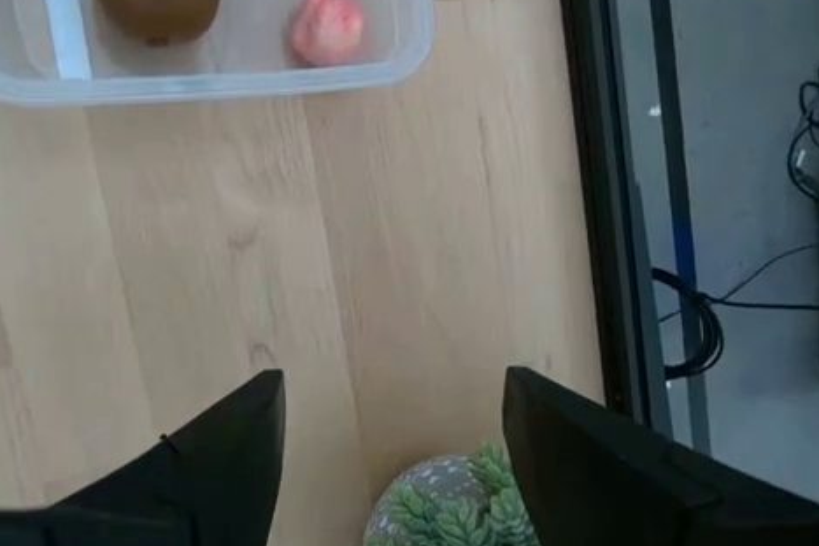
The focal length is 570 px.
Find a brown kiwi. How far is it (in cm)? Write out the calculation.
Pixel: (162, 7)
Edges: (106, 10), (216, 10)
Size in the image = 216 − 106 = 110 px
Real size ≈ 3.9 cm
Distance = focal length × real size ÷ size in the image = 570 × 3.9 ÷ 110 = 20.2 cm
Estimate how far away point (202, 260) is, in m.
0.25
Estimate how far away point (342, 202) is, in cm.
27.0
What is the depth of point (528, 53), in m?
0.30
